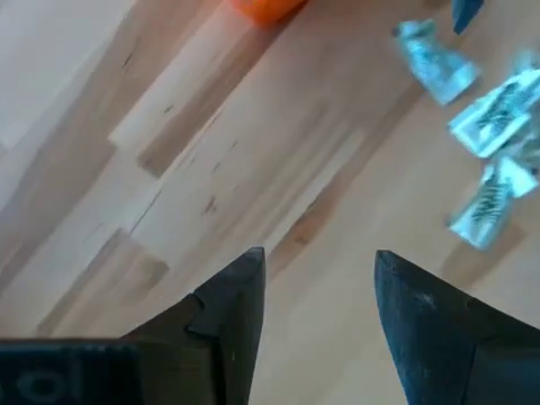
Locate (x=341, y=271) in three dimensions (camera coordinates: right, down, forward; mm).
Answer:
(48, 46, 240)

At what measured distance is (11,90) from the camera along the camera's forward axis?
251 millimetres

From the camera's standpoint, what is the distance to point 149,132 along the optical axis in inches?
9.71

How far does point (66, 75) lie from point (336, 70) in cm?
17.9

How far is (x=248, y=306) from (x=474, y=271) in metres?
0.211

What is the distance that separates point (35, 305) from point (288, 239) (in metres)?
0.175

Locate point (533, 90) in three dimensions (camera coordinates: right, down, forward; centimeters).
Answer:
(16.4, -7.0, 21.5)

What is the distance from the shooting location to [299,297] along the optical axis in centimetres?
24.1

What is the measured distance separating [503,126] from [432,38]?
7.5cm

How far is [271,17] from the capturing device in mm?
227

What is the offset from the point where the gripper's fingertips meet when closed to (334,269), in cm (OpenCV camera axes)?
(2.7, 2.4, 13.2)

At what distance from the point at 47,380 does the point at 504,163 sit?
0.863ft

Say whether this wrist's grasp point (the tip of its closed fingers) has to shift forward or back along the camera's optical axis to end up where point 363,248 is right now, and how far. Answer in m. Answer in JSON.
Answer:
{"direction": "forward", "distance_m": 0.131}

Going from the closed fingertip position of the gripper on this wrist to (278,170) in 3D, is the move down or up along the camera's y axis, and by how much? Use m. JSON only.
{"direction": "up", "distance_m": 0.041}

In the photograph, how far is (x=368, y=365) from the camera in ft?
0.785

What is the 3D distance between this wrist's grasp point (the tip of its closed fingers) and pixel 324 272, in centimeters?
13.6

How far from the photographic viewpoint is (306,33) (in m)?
0.242

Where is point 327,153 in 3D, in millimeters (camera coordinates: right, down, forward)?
(39, -32, 241)

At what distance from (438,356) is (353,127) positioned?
0.190 m

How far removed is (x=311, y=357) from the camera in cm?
24.1

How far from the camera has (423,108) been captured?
0.237 m

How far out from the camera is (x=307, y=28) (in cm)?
24.2
